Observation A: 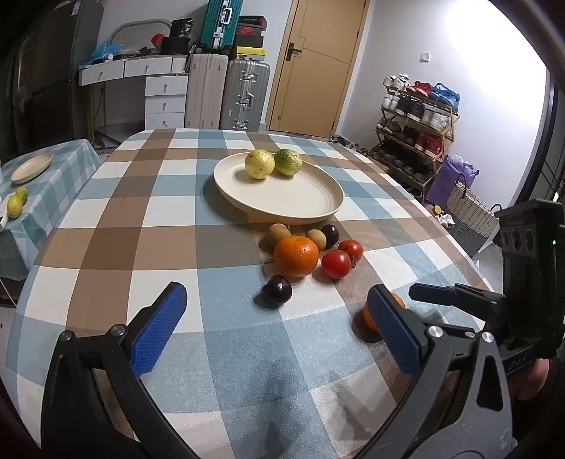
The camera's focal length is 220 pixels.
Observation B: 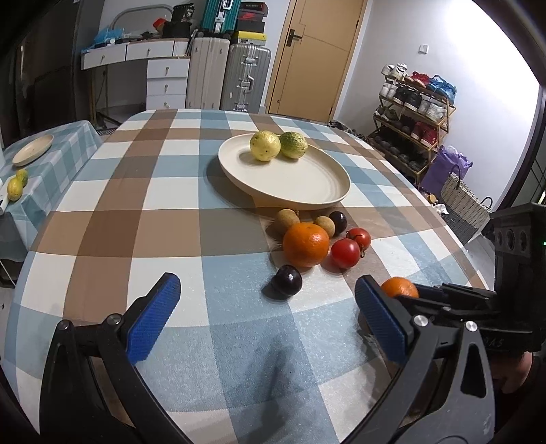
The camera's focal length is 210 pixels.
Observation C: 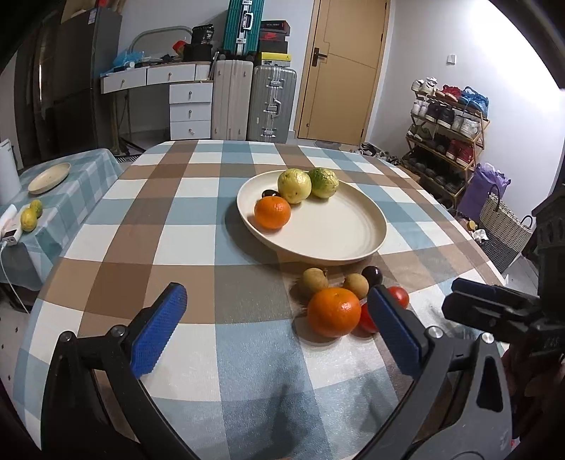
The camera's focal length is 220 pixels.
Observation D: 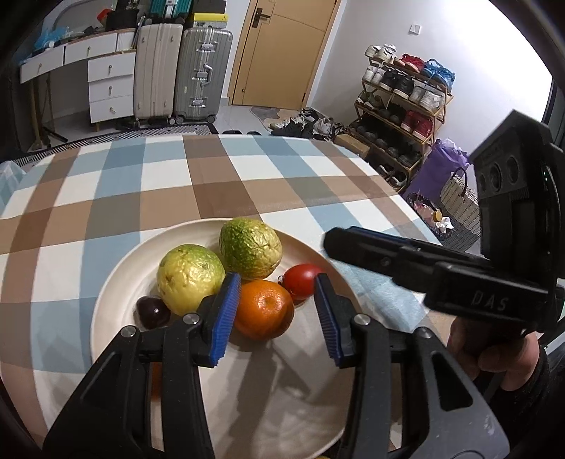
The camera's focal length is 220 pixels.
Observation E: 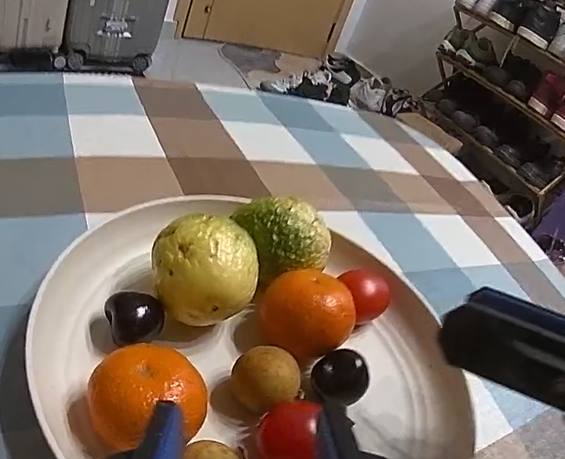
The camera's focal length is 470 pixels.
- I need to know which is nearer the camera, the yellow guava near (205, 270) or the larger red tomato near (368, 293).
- the yellow guava
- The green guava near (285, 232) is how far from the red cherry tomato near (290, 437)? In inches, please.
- 4.4 inches
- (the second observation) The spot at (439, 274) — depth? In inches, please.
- 9.9 inches
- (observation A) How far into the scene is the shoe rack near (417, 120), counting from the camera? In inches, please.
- 56.4 inches
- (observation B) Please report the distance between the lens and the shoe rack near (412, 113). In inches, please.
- 57.7 inches
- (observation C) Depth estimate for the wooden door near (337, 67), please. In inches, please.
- 85.9 inches
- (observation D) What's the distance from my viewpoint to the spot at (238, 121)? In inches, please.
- 73.6 inches
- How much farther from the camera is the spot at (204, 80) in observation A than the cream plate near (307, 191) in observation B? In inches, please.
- 45.3 inches
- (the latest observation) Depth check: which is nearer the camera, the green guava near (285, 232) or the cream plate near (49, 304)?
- the cream plate
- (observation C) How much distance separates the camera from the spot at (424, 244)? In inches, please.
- 12.6 inches
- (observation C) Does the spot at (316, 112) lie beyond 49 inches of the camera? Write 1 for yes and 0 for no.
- 1
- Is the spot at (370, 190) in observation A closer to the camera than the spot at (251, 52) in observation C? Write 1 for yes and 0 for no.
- 1
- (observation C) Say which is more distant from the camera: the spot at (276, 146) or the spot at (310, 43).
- the spot at (310, 43)
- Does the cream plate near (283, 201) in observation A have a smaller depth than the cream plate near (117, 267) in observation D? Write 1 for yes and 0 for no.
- 0
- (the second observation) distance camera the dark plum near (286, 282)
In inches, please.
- 7.0 inches
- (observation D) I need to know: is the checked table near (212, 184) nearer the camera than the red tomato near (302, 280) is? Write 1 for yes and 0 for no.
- 0
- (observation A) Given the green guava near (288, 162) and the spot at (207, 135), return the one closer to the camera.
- the green guava near (288, 162)
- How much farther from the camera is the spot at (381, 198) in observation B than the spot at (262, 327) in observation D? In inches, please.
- 10.1 inches
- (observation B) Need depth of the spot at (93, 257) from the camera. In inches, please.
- 6.3 inches
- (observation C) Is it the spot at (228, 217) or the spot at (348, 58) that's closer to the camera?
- the spot at (228, 217)
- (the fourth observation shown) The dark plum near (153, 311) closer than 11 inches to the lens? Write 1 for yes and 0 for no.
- 1
